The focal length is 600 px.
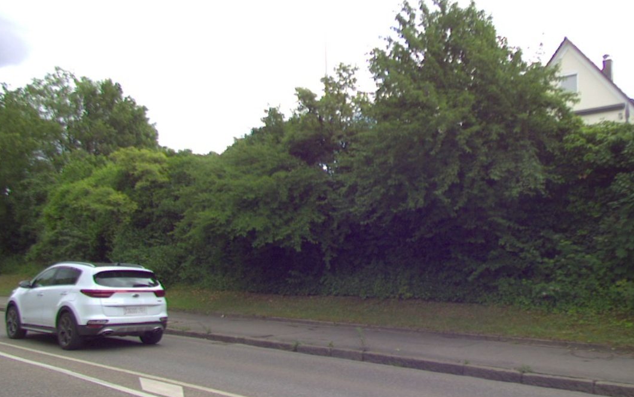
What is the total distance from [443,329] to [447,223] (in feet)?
9.99

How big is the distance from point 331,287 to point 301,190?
9.23 feet

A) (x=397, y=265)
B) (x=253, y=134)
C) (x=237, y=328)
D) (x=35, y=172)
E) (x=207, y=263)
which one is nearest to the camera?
(x=237, y=328)

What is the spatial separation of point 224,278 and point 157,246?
3.91 metres

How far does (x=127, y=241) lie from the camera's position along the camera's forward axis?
24517mm

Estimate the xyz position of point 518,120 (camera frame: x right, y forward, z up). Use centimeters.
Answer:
(422, 1232, 158)

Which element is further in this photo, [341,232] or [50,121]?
[50,121]

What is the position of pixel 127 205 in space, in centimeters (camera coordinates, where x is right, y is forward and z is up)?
(-742, 2437, -30)

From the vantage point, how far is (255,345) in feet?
39.7

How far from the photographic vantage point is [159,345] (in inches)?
468

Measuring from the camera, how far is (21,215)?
122 ft

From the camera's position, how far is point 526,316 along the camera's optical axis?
11739 mm

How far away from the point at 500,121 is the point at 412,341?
470 cm

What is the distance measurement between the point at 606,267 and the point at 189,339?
8.38 meters

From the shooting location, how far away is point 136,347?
1143 centimetres

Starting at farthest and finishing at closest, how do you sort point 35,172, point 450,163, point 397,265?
point 35,172, point 397,265, point 450,163

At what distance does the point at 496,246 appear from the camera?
13866mm

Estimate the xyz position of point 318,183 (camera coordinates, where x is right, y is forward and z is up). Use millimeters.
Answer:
(71, 16642, 394)

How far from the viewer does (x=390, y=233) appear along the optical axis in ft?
59.0

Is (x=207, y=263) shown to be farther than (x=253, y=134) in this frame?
Yes

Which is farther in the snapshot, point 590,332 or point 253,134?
point 253,134

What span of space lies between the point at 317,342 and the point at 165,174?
1541 cm

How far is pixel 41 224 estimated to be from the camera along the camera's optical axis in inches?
1373
